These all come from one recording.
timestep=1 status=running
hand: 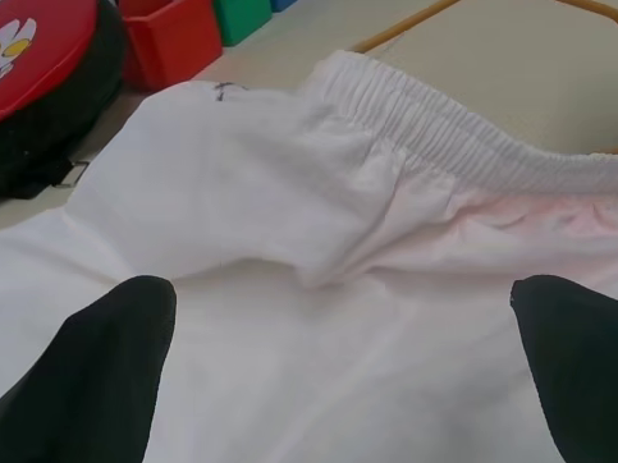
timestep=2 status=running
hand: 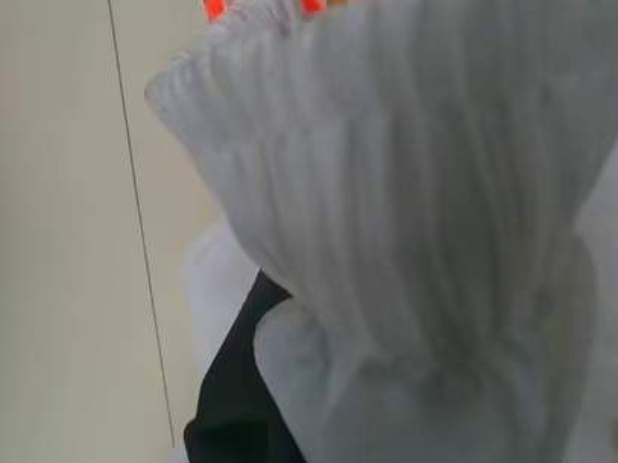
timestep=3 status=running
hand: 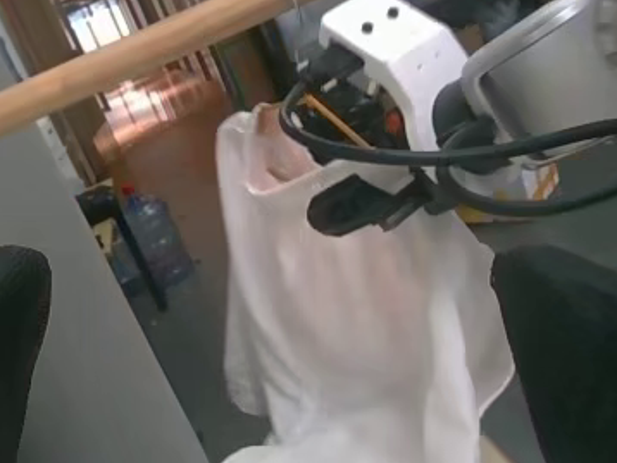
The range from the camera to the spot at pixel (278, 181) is 0.427 m.
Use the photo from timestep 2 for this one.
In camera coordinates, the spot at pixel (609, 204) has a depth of 0.161 m.
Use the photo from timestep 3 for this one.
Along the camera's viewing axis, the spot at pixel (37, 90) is 0.342 m out.
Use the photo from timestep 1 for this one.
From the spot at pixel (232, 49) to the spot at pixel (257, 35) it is 0.046 m.
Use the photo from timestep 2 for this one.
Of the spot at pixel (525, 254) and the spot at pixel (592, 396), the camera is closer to the spot at pixel (525, 254).
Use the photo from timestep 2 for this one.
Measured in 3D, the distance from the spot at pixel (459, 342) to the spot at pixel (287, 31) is 0.043 m.
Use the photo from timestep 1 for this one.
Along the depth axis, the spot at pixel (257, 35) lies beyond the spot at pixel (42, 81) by 0.245 m.
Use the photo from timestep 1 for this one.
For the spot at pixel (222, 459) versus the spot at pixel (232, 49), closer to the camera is the spot at pixel (222, 459).
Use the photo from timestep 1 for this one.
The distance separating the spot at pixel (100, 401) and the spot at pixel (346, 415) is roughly 0.146 m.
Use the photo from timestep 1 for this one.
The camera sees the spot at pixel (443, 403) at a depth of 0.190 m.
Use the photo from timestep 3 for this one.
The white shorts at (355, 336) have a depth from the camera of 0.440 m.
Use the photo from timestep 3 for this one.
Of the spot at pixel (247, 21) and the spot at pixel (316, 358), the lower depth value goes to the spot at pixel (247, 21).
